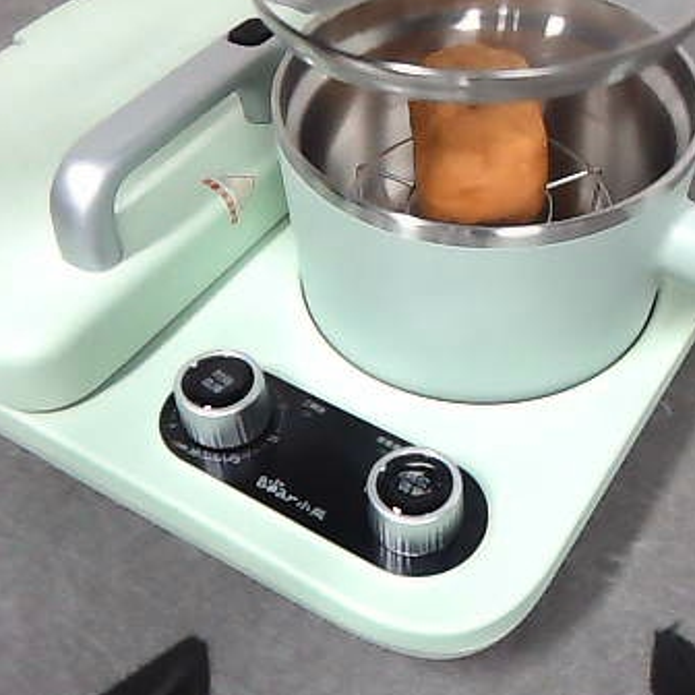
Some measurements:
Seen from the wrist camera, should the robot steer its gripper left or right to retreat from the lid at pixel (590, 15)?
left
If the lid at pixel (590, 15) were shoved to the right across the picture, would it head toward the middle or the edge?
the edge
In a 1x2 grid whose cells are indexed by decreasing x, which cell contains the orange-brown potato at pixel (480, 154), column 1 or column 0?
column 0
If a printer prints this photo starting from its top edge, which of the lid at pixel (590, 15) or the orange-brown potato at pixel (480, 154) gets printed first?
the lid
